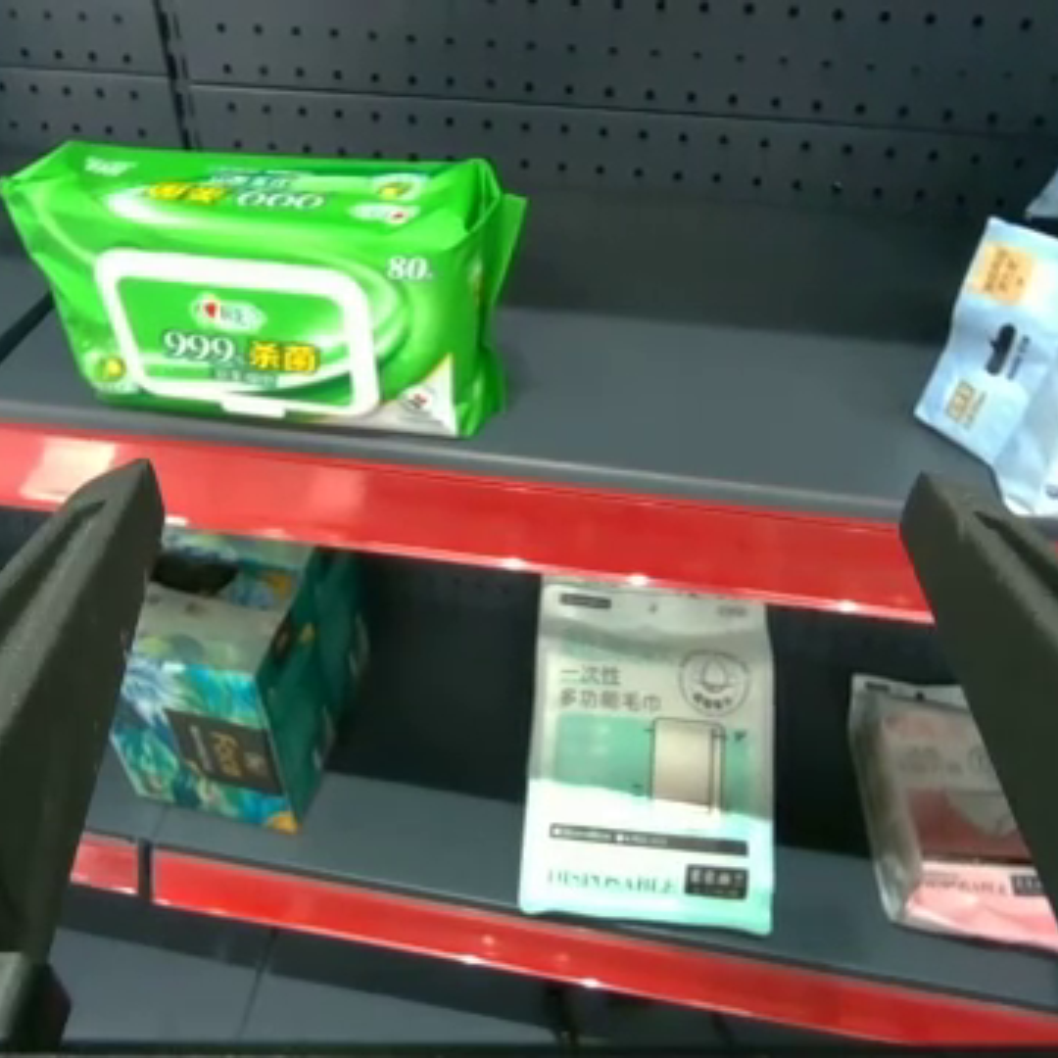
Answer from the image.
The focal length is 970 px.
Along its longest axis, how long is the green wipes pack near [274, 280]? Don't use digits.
Nineteen centimetres.
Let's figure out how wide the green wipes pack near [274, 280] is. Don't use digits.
Eleven centimetres.
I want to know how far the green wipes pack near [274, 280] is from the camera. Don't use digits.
Thirty-seven centimetres.
